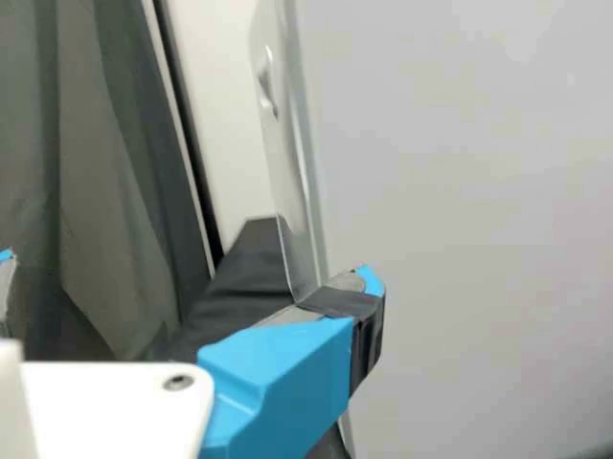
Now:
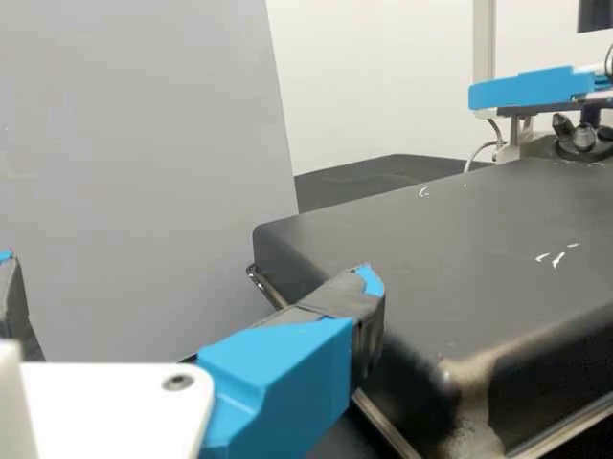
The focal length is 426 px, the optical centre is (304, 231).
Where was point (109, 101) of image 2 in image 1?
[509, 96]
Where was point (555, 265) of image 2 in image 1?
out of view
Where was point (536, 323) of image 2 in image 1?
out of view
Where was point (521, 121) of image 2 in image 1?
out of view
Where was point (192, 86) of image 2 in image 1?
out of view
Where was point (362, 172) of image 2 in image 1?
out of view
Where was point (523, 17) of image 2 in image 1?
out of view
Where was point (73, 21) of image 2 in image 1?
out of view
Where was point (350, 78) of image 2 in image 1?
out of view
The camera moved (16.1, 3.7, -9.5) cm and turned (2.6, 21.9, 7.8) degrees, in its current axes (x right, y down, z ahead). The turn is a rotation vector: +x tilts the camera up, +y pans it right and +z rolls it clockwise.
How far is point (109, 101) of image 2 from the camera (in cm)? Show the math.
Same point in image 1: (509, 96)
Lens distortion: small
With the camera's turn undone = (509, 96) rotated by (-2.6, -21.9, -7.8) degrees = (315, 115)
Parallax in x = 315 - 109 = 206 px
Pixels from centre = 315 - 304 = 11 px
Depth = (focal length * move right - pixels from centre * move ahead) / parallax = (426 * 16.1 - 11 * (-9.5)) / 206 = (6858.6 - (-104.5)) / 206 = 6963.1 / 206 = 33.8 cm
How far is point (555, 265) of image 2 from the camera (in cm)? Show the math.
Same point in image 1: out of view, so can't triangulate
Depth by eye ~ 24.8 cm
